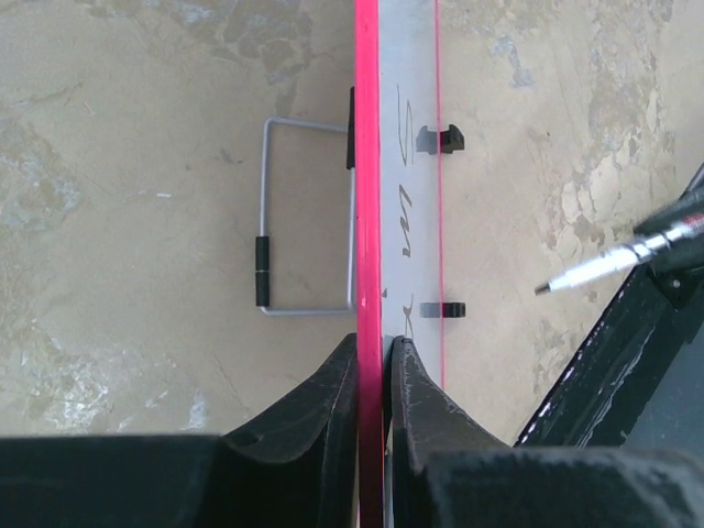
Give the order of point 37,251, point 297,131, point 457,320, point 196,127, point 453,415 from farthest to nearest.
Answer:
point 457,320, point 297,131, point 196,127, point 37,251, point 453,415

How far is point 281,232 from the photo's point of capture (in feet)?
1.247

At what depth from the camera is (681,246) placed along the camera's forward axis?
0.590 feet

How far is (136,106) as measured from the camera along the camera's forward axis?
1.151 feet

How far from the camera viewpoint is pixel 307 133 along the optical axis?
39.0cm

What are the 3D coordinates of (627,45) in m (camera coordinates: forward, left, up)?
(0.517, -0.321, 0.255)

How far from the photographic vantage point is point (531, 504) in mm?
30

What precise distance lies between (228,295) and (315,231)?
83mm

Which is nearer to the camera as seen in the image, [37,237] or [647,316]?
[37,237]

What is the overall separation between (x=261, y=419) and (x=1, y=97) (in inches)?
13.54

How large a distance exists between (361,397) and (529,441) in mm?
407

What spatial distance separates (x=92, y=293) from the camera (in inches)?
13.30

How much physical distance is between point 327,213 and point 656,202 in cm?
40.5

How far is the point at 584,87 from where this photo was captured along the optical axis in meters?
0.492

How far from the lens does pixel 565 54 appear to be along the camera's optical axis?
0.486m

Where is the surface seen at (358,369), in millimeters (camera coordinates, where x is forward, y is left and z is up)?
(113, -2, -25)

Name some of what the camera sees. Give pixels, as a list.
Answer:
- thin wire stand (306,220)

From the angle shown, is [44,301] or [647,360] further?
[647,360]
